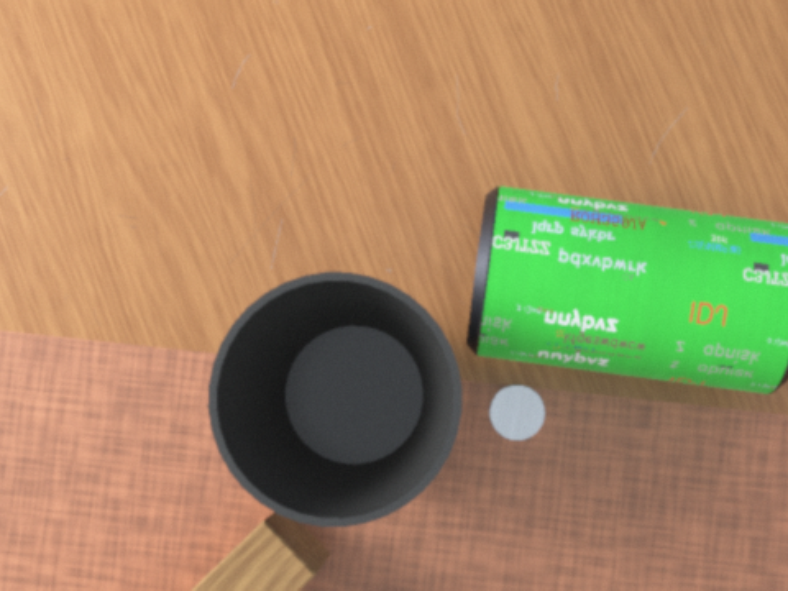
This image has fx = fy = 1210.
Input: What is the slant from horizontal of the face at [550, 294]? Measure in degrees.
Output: 15 deg
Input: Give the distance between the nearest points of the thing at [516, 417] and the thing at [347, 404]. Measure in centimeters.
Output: 2.4 cm
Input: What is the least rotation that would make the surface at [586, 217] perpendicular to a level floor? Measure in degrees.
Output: 47 deg
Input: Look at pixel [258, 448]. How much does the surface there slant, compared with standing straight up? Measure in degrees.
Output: 10 deg
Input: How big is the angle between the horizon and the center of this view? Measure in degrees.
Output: 85 deg
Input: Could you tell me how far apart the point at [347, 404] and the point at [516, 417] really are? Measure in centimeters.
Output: 6.9 cm
